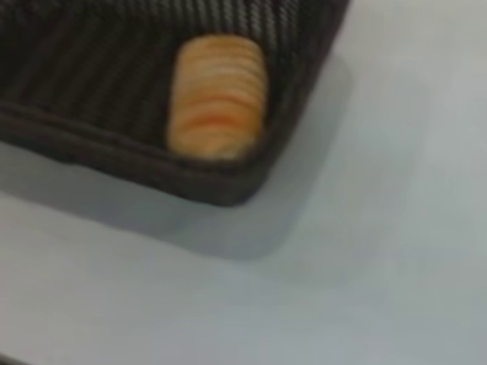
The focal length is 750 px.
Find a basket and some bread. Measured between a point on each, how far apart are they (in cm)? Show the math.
Basket: pixel (315, 25), depth ≈ 50.4 cm
Bread: pixel (219, 95), depth ≈ 46.6 cm
Difference across the image ≈ 8.1 cm
Depth difference = 50.4 − 46.6 = 3.8 cm
Distance = √(difference across the image² + depth difference²) = √(8.1² + 3.8²) = 8.9 cm
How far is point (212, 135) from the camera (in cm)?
44.4
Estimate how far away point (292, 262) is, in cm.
50.4
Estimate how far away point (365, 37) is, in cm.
60.2
